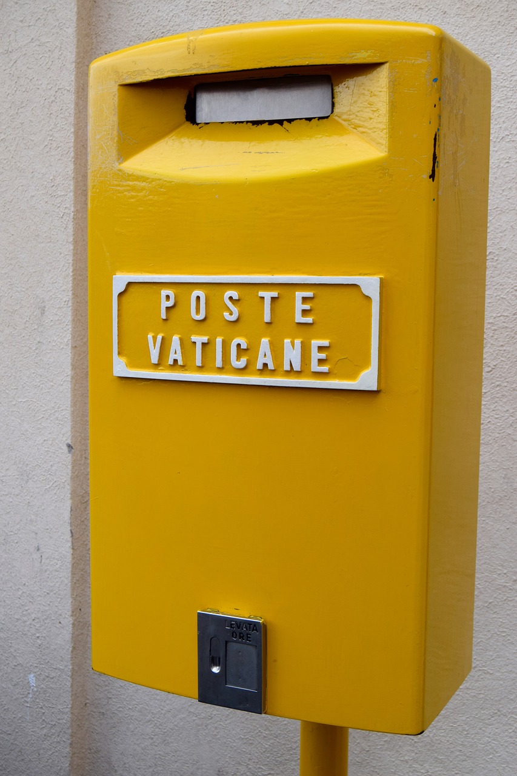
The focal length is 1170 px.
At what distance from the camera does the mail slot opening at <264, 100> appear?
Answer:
roughly 1240 mm
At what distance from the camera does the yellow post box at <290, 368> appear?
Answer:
roughly 1218 mm
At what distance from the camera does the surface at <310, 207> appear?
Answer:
roughly 1193 mm
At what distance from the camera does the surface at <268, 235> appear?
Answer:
roughly 1214 mm
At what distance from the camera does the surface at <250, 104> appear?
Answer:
roughly 1248 mm
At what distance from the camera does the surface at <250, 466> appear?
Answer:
roughly 1247 mm
